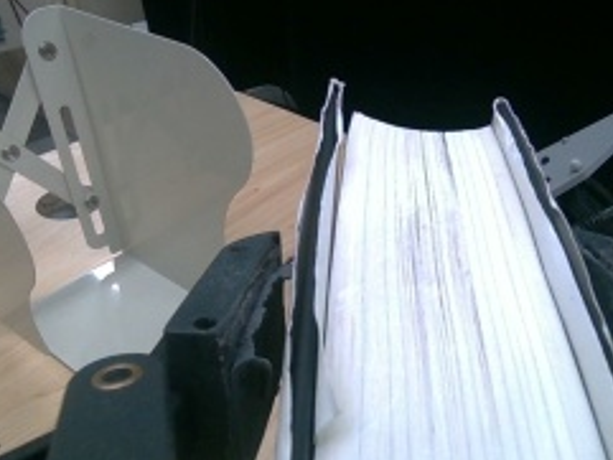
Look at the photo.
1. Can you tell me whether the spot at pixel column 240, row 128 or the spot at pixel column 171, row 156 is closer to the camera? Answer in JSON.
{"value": "spot at pixel column 240, row 128"}
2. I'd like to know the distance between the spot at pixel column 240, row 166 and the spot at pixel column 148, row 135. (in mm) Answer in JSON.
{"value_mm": 68}
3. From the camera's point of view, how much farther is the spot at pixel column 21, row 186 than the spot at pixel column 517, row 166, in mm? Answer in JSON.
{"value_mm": 359}
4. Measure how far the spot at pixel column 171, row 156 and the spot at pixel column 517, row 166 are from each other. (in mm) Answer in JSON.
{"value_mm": 232}
